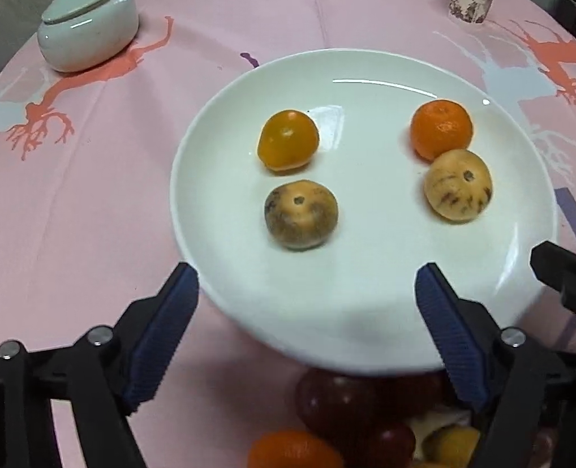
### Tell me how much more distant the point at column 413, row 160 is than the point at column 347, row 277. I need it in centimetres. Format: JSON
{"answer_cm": 4}

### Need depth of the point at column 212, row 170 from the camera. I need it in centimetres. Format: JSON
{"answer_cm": 23}

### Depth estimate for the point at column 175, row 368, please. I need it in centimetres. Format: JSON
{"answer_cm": 18}

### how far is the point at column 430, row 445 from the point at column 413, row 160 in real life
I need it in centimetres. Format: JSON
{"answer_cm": 19}

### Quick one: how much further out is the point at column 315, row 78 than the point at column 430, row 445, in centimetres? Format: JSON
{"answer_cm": 12}

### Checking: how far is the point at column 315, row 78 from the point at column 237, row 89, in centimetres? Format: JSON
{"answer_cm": 7}

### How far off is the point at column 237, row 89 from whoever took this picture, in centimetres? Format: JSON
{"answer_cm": 25}

